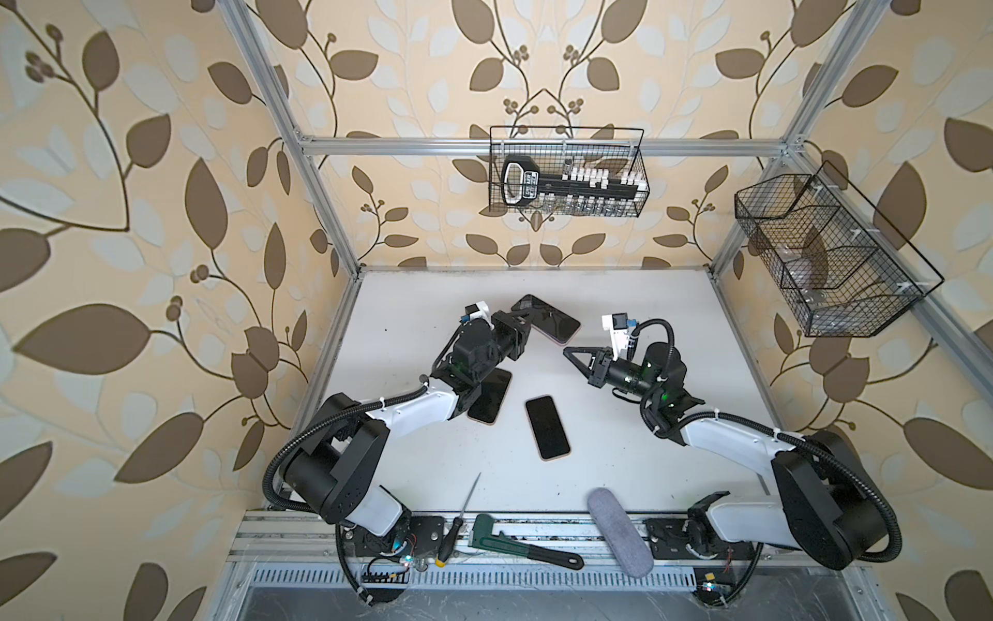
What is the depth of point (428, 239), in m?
1.188
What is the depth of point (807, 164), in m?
0.868
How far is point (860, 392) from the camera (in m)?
0.751
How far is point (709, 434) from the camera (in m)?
0.576
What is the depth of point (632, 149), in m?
0.916
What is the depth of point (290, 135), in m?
0.904
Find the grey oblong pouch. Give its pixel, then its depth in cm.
(617, 526), 73.3 cm
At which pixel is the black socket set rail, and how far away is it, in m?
(523, 183), 0.851 m
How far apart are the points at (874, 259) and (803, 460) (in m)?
0.476
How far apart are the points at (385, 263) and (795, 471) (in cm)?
115.8
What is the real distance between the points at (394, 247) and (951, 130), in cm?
123.0
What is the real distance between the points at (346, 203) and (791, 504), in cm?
114.7
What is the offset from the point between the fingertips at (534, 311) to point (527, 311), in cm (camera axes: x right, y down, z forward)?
-1.5, -0.1, -1.1
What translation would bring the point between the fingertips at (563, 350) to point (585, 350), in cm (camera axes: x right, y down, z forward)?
3.9, -0.3, -3.5
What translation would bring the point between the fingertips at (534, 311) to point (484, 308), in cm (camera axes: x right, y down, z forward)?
-10.8, -0.8, -1.1
